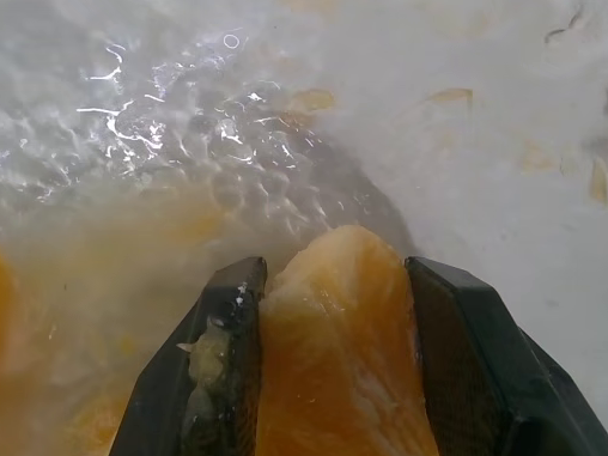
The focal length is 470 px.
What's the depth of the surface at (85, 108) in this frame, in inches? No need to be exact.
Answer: 4 inches
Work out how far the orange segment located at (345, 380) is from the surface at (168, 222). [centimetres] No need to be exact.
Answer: 5 centimetres
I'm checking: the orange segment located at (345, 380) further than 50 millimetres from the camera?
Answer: Yes
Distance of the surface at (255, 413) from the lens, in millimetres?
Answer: 83 millimetres
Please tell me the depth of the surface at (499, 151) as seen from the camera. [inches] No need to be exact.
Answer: 5 inches
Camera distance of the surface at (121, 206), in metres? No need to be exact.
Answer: 0.10 metres
